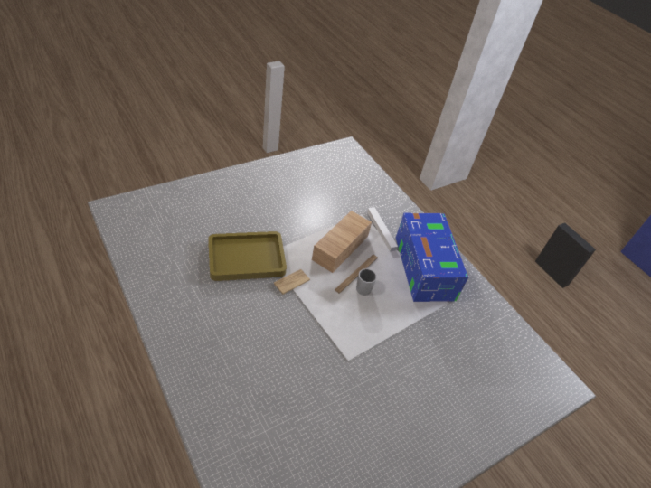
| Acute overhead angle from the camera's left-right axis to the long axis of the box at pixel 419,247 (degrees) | 84 degrees |
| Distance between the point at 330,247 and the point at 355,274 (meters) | 0.083 m |
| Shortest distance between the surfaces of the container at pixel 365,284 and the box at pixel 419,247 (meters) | 0.084 m |
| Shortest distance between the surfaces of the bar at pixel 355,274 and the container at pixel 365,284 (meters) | 0.014 m |
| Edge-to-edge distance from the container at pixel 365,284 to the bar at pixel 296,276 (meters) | 0.100 m |
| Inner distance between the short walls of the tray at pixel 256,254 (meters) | 0.143 m |
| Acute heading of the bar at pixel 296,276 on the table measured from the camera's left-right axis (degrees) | 38 degrees |
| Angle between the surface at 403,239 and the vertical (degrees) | 0 degrees |
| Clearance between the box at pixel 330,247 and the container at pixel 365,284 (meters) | 0.057 m |
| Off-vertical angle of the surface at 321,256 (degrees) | 1 degree |
